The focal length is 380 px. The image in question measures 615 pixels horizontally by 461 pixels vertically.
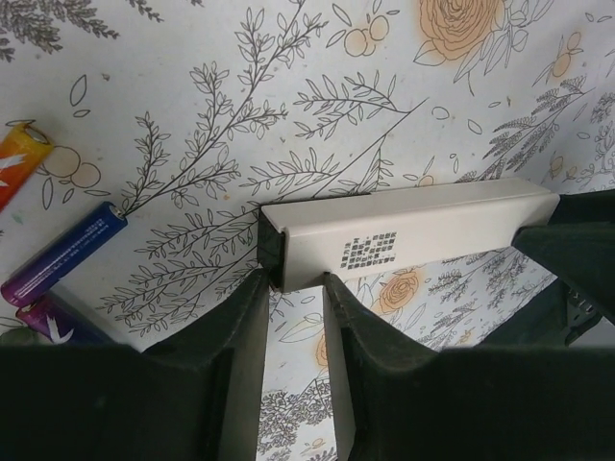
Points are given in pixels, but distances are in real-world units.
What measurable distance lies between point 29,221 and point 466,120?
17.8 centimetres

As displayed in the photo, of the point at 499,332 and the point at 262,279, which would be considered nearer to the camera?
the point at 262,279

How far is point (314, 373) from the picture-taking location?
0.710 ft

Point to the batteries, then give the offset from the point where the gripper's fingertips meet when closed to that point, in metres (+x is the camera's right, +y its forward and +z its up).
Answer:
(62,255), offset (-0.073, -0.032, 0.011)

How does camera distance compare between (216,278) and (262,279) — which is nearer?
(262,279)

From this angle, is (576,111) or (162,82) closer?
(162,82)

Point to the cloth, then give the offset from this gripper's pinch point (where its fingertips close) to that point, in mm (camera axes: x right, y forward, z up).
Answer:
(432, 125), offset (60, 17, 66)

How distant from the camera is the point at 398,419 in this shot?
0.160 feet

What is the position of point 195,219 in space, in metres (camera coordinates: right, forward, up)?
(-0.039, 0.140, 0.005)

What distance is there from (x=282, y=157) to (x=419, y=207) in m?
0.061

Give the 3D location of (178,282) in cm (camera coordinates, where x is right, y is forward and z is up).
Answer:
(-4.8, 14.9, -1.9)

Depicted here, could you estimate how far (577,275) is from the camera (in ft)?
0.565

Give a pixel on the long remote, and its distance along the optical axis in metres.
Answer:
(413, 230), 0.157 metres

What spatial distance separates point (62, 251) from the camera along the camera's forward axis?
117mm

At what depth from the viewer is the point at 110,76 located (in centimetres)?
10.8

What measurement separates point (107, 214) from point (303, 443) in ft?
0.670

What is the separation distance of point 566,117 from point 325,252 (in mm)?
165

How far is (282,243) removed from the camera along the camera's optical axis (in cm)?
13.3

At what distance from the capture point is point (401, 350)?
7.4 cm

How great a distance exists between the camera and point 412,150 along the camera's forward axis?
168 mm
